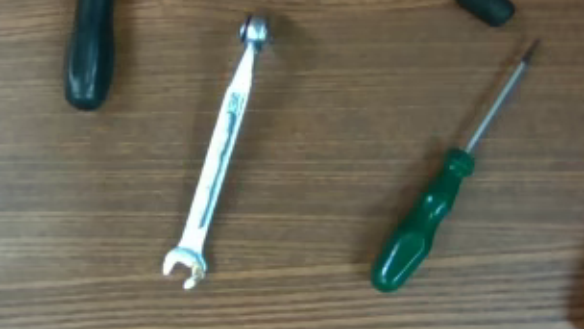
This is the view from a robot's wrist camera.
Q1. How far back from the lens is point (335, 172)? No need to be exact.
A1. Roughly 12 inches.

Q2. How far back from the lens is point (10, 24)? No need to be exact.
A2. Roughly 12 inches.

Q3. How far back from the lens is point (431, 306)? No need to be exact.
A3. Roughly 12 inches.

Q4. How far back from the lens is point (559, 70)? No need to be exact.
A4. Roughly 12 inches.

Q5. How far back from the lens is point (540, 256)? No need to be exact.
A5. Roughly 12 inches.

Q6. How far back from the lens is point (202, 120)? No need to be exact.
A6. Roughly 12 inches.

